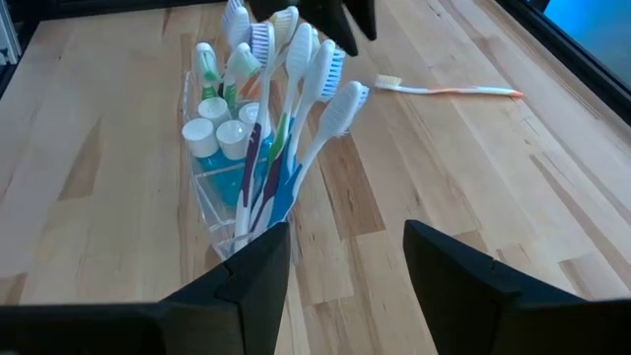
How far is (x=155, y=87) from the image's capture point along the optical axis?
398 mm

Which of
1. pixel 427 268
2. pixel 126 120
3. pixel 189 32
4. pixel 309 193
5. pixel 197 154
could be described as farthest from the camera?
pixel 189 32

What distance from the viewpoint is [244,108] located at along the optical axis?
0.241 m

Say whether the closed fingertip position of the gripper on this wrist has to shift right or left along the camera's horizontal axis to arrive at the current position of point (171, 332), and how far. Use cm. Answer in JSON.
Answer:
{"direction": "left", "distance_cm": 2.8}

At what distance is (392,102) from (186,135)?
24.9 centimetres

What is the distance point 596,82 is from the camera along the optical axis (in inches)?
15.56

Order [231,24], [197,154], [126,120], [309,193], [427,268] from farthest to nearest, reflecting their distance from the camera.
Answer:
[126,120]
[309,193]
[197,154]
[231,24]
[427,268]

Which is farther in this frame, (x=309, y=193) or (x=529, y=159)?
(x=529, y=159)

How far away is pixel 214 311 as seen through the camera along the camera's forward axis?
47mm

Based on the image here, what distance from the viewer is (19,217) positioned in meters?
0.295

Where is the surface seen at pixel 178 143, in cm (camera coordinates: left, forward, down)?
(15.7, 34.8, -3.7)

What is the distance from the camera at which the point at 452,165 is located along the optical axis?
331 mm

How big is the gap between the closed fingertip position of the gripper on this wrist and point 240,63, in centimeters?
12.7

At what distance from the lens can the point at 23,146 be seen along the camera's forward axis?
13.51 inches

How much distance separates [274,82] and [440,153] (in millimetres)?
219

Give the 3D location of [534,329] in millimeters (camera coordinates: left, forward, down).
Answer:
(-34, 51, 25)

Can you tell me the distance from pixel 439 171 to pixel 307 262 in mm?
164

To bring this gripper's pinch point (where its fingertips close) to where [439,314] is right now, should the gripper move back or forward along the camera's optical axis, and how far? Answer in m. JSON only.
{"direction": "back", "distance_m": 0.027}

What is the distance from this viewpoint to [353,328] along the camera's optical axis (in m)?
0.242

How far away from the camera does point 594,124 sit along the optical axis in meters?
0.364

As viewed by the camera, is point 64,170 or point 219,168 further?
point 64,170

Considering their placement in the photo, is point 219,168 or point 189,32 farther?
point 189,32

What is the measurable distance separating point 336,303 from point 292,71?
0.582 feet

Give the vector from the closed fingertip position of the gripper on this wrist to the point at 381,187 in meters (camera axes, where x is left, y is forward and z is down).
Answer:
(-0.048, 0.206, -0.008)

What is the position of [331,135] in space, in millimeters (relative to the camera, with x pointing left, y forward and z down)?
(-5, 161, -21)

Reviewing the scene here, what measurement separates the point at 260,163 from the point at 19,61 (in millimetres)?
447

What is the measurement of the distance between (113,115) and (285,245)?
376 mm
